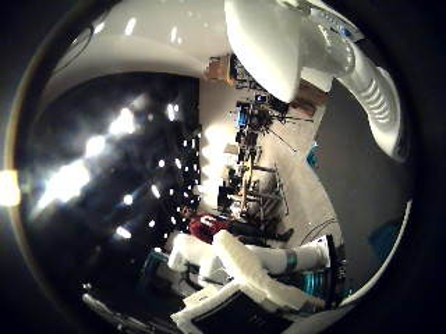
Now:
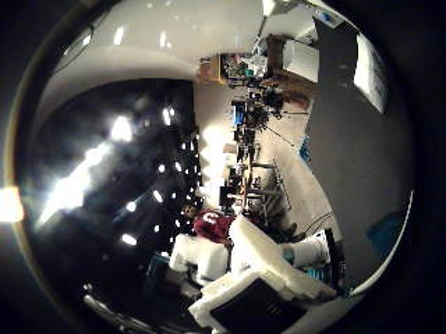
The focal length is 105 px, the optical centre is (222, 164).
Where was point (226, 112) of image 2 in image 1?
[231, 112]
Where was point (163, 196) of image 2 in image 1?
[161, 192]
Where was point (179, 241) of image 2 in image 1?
[179, 240]
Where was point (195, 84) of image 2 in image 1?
[203, 81]
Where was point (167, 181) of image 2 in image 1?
[166, 177]
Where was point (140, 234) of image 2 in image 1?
[134, 229]
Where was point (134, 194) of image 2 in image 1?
[132, 187]
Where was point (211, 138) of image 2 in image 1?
[213, 137]
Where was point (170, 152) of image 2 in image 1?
[171, 148]
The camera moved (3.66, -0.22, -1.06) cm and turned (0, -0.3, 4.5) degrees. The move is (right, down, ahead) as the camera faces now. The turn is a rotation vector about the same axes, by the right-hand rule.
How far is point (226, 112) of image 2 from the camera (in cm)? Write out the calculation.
In image 1: (231, 112)
Lens distortion: small
Corrected for the turn = (231, 112) rotated by (0, 0.3, -4.5) degrees = (227, 111)
Shift in x = 227 - 226 = 1 px, too small to triangulate
Depth ≈ 520.0 cm
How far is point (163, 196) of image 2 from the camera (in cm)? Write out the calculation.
In image 1: (161, 192)
Lens distortion: too large to triangulate
Depth ≈ 421.7 cm
